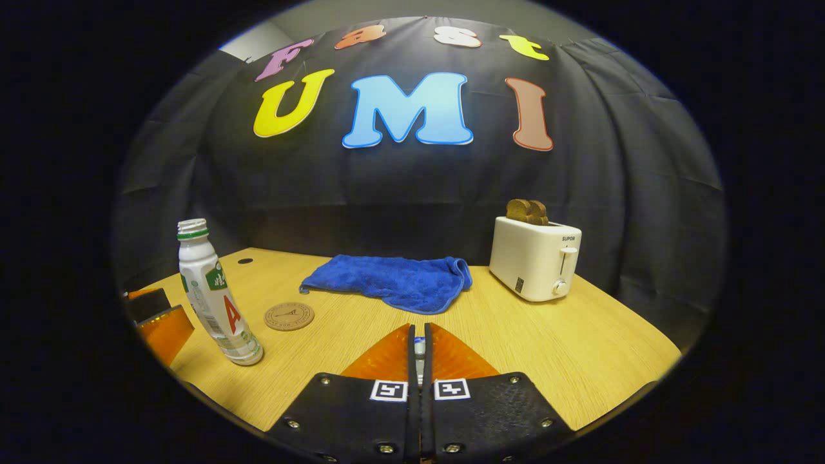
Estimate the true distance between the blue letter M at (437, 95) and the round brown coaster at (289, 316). About 0.711 metres, straight-line.
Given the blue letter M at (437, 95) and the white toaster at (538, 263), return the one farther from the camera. The blue letter M is deeper.
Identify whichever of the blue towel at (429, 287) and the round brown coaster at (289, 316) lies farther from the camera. The blue towel is farther.
